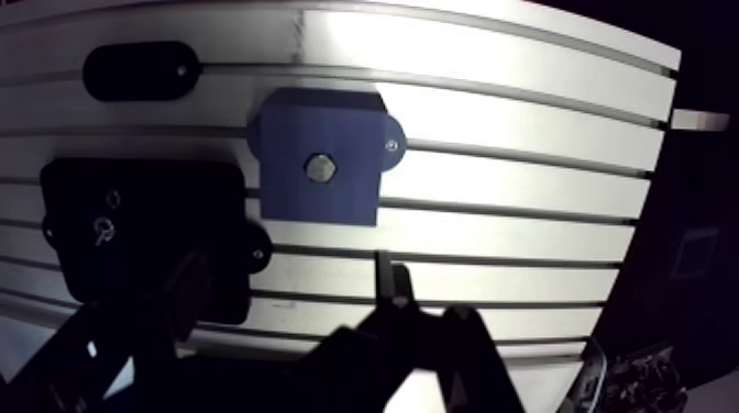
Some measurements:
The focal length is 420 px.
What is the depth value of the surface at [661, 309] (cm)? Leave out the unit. 170.5
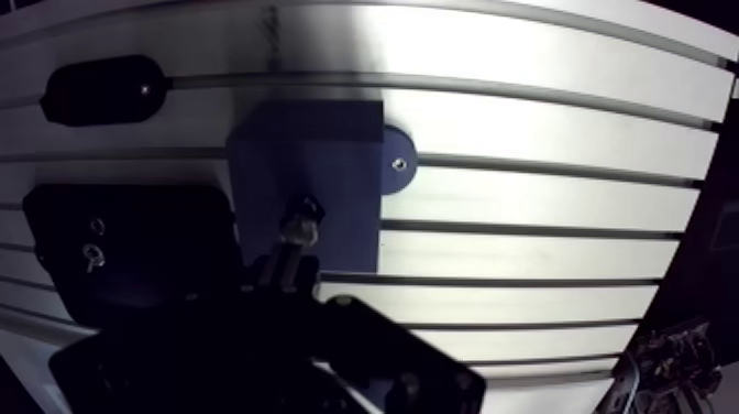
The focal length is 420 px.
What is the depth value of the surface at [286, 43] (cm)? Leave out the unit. 22.8
